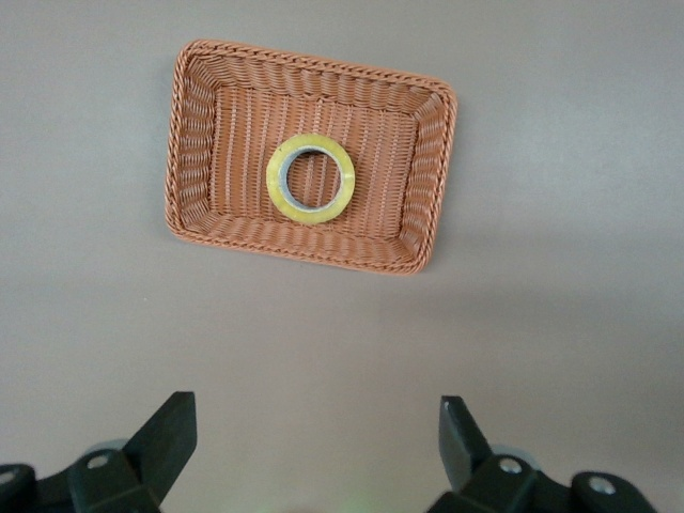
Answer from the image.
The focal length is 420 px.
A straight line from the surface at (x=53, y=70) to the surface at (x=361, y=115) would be 16.3 inches long.
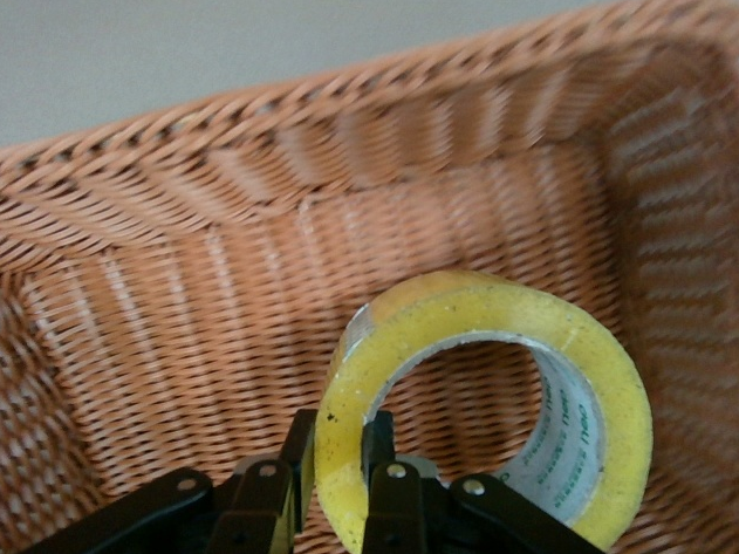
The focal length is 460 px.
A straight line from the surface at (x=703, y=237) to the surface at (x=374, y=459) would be 6.0 inches long.
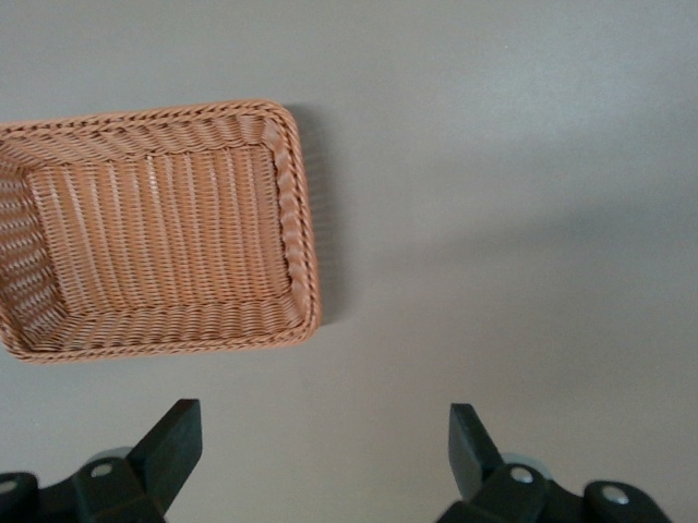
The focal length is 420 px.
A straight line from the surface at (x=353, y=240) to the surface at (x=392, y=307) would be 3.6 inches long.
